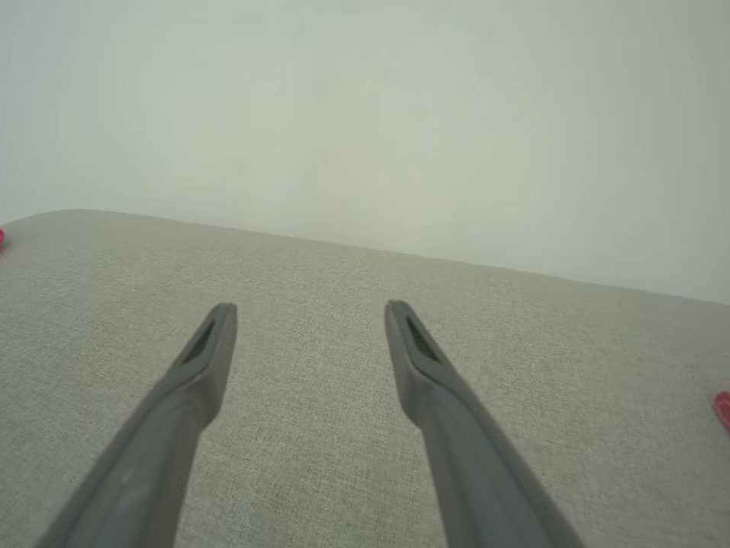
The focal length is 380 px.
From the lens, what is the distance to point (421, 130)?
0.540 meters

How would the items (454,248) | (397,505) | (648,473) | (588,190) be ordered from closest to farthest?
1. (397,505)
2. (648,473)
3. (588,190)
4. (454,248)

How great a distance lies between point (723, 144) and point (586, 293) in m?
0.281

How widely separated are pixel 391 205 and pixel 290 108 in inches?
8.22

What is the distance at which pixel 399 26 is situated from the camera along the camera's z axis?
498 mm

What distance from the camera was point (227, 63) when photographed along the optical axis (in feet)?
1.838

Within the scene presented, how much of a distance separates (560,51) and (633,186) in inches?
7.50

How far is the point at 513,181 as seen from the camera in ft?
1.772

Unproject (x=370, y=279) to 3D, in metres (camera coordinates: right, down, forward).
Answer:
(0.005, 0.005, 0.367)

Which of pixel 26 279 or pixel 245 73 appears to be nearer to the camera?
pixel 26 279

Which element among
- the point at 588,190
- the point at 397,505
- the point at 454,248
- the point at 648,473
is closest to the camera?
the point at 397,505

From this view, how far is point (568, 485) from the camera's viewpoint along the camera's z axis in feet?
0.630

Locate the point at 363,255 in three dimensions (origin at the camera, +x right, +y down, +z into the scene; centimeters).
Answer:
(-0.2, -2.1, 42.4)

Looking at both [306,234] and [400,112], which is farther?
[306,234]

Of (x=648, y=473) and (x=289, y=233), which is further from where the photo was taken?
(x=289, y=233)

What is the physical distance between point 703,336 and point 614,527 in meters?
0.240

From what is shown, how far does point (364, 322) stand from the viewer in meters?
0.298

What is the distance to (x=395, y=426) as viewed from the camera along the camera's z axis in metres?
0.212

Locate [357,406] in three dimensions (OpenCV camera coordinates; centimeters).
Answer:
(-0.4, 8.0, 22.2)

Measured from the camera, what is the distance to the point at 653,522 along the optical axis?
0.180 meters

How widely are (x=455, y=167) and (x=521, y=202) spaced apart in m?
0.103

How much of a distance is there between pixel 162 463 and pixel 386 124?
1.794ft

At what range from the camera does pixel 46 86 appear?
2.101ft
